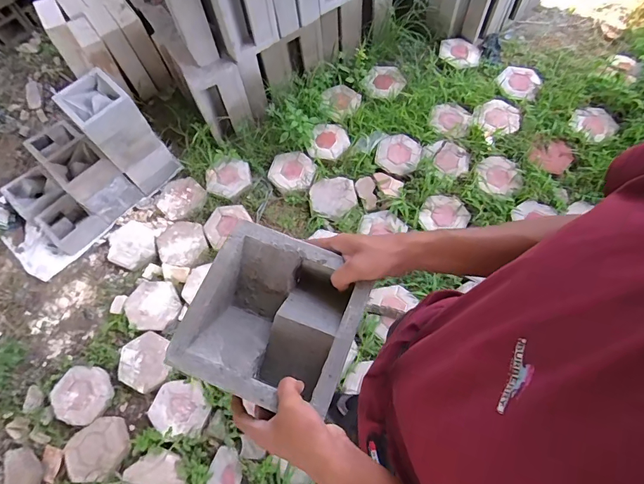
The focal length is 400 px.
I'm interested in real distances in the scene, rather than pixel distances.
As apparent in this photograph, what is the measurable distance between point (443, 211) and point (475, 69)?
86.4 centimetres

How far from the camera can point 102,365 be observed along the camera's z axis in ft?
4.945

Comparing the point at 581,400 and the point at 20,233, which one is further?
the point at 20,233

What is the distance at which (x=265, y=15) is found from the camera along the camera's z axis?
4.875 ft

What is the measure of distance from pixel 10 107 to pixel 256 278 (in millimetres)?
2225

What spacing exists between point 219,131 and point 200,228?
0.435 m

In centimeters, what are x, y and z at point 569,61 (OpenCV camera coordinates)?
(127.9, -93.3, 204.8)

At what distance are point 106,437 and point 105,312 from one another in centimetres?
48.1

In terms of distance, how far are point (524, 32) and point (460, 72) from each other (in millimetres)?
639

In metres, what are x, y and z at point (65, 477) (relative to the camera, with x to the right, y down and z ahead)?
(-0.895, 0.821, 1.382)

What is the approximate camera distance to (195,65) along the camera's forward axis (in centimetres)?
158.0

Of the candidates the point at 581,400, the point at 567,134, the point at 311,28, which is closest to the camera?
the point at 581,400

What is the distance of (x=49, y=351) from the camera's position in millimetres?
1541

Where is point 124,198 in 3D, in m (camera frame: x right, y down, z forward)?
(-0.861, -0.192, 1.728)

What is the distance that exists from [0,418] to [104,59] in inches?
58.80

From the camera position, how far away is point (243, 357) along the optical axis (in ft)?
1.556

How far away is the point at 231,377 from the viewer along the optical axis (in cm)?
44.8

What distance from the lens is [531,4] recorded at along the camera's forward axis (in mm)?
2259

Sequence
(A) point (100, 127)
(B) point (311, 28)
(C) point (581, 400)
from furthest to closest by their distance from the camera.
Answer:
(B) point (311, 28) > (A) point (100, 127) > (C) point (581, 400)

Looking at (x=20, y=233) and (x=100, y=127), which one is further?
(x=20, y=233)

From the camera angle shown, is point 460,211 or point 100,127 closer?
point 100,127

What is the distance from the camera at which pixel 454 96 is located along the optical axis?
6.232 feet

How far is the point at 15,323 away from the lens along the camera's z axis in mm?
1608
